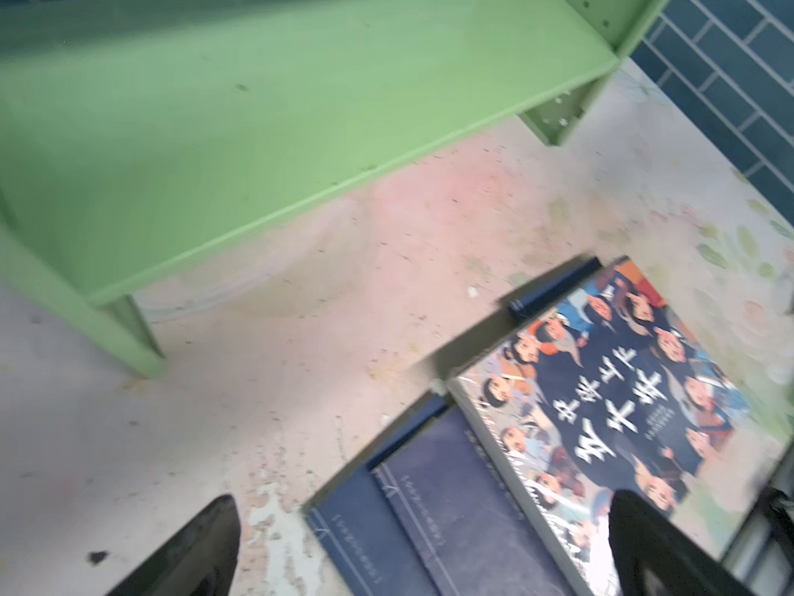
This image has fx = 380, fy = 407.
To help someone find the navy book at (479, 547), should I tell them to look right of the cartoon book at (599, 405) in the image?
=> no
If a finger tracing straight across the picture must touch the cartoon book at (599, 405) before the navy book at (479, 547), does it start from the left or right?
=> right
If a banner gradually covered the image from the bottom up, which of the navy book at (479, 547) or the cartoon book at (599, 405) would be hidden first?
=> the navy book
